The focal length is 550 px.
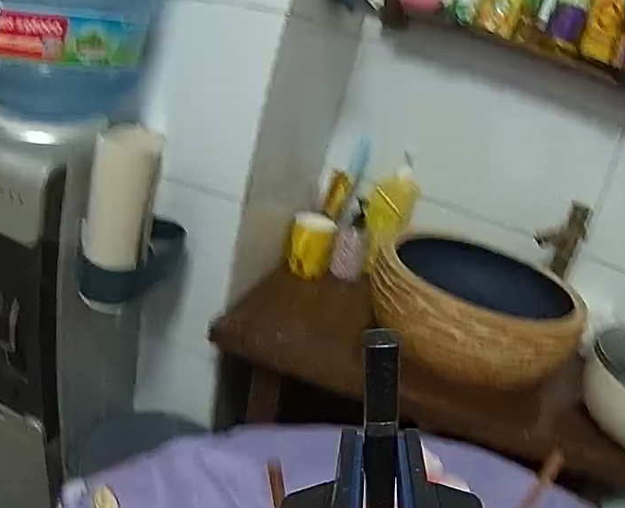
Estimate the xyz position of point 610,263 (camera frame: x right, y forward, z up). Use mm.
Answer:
(644, 1070, -10)

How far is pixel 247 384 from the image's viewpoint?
1.05 m

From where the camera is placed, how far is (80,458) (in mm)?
856

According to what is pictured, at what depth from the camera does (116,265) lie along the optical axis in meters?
0.70

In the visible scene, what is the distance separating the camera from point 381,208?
1.12 metres

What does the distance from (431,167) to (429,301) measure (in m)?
0.45

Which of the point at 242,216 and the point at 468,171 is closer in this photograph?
the point at 242,216

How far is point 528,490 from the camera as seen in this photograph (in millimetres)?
616

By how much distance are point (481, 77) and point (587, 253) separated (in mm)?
441

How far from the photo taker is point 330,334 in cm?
90.6

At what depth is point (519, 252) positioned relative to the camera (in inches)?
44.56

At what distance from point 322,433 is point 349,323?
327mm

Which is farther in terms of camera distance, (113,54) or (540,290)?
(540,290)

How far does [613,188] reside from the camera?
1027mm

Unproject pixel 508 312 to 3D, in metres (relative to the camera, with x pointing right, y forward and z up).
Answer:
(0.383, 1.021, -0.111)

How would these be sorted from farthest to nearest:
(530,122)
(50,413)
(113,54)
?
(530,122), (50,413), (113,54)

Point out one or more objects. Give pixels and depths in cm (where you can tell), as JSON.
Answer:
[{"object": "woven basin", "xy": [480, 308]}, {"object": "plain black chopstick", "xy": [381, 378]}, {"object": "purple tablecloth", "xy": [197, 494], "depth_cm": 51.2}]

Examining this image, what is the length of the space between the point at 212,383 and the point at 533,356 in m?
0.57
